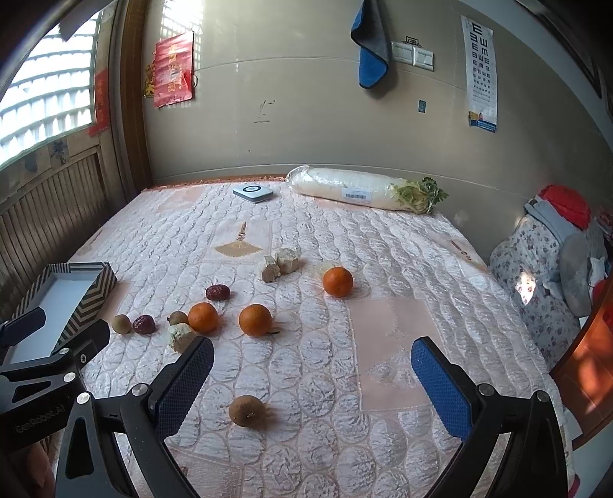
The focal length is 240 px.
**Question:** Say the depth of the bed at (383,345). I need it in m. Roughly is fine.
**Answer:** ~0.22 m

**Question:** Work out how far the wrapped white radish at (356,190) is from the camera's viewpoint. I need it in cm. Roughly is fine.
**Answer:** ~44 cm

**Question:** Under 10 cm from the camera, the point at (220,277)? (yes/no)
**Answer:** no

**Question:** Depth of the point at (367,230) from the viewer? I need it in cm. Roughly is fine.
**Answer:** ~39 cm

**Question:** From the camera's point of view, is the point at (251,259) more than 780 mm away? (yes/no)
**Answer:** no

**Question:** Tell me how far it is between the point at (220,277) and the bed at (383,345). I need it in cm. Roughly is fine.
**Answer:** ~21 cm

